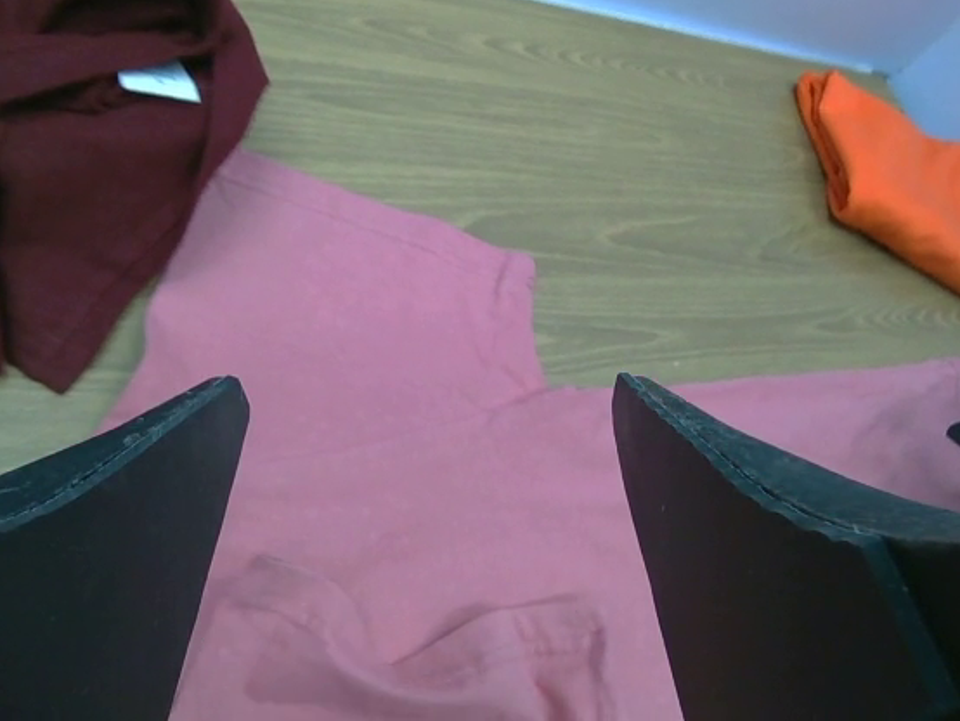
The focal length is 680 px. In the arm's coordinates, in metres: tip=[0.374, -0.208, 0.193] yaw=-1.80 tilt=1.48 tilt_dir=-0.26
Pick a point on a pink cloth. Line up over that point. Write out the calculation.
Pink cloth: at (428, 548)
Going straight down, the gripper lands at: (293, 568)
Offset right in the image ≈ 0.059 m
Offset up in the image ≈ 0.014 m
Image right, in the arm's axes = (cos(yaw), sin(yaw)) = (cos(-1.80), sin(-1.80)) = (-0.227, -0.974)
Image up, in the arm's axes = (-sin(yaw), cos(yaw)) = (0.974, -0.227)
Move = offset right × image right + offset up × image up = 0.059 × (-0.227, -0.974) + 0.014 × (0.974, -0.227) = (0.000, -0.061) m
New position = tip + move = (0.374, -0.208) + (0.000, -0.061) = (0.374, -0.269) m
Distance to move = √(0.000² + (-0.061)²) = 0.061 m
Lined up already (within 0.02 m)? 0.061 ≥ 0.02, so no
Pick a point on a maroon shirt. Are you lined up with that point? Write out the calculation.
Maroon shirt: at (52, 182)
Going straight down, the gripper lands at: (293, 568)
Offset right in the image ≈ -0.122 m
Offset up in the image ≈ 0.122 m
Image right, in the arm's axes = (cos(yaw), sin(yaw)) = (cos(-1.80), sin(-1.80)) = (-0.227, -0.974)
Image up, in the arm's axes = (-sin(yaw), cos(yaw)) = (0.974, -0.227)
Move = offset right × image right + offset up × image up = -0.122 × (-0.227, -0.974) + 0.122 × (0.974, -0.227) = (0.147, 0.091) m
New position = tip + move = (0.374, -0.208) + (0.147, 0.091) = (0.521, -0.117) m
Distance to move = √(0.147² + 0.091²) = 0.173 m
Lined up (within 0.02 m)? 0.173 ≥ 0.02, so no
